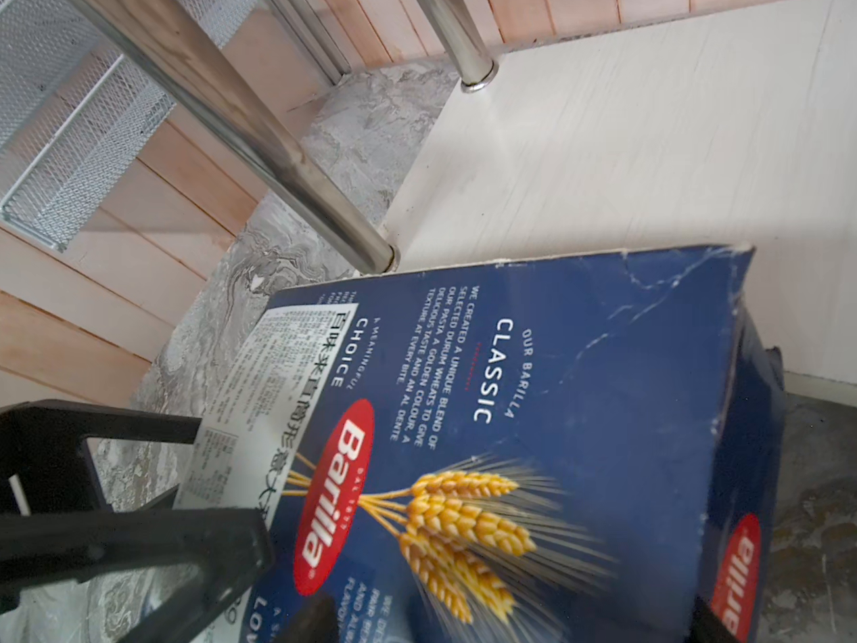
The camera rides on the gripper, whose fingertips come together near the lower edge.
quick one: wrist camera frame, up or down for the fingers to point at the narrower blue Barilla pack
[A] up
[B] down

[A]

Teleop check — nudging the hand 1 cm forward, would it still be short of the narrower blue Barilla pack?
[A] Yes
[B] No

[A]

